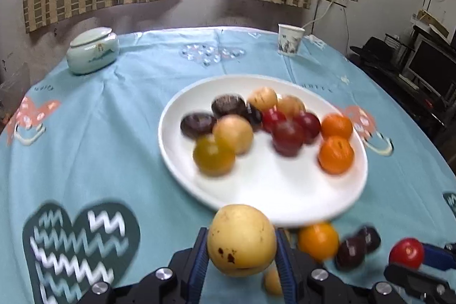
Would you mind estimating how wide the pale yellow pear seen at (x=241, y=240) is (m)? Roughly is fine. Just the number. 0.03
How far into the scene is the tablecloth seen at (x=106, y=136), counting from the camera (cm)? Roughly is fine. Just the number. 25
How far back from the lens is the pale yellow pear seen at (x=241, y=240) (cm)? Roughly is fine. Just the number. 9
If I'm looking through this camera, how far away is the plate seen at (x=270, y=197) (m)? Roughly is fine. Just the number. 0.22
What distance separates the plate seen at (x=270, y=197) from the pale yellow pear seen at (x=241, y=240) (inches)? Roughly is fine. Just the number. 5
